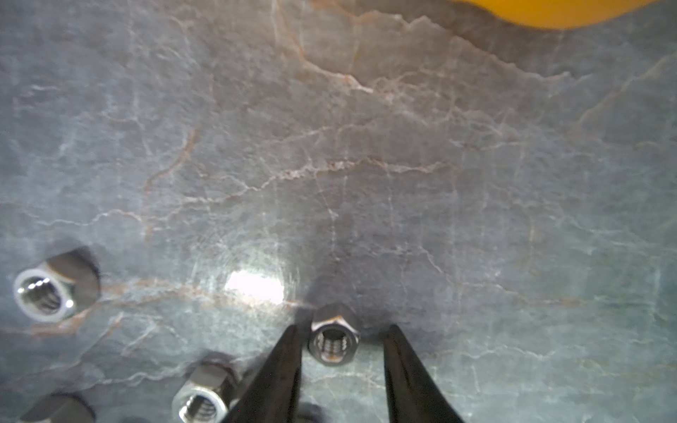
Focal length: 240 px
What's the planar correction from the current tool axis to the nut at [337, 325]? No need to be exact. Reply in plain English.
Correction is 0 cm left and 1 cm up.

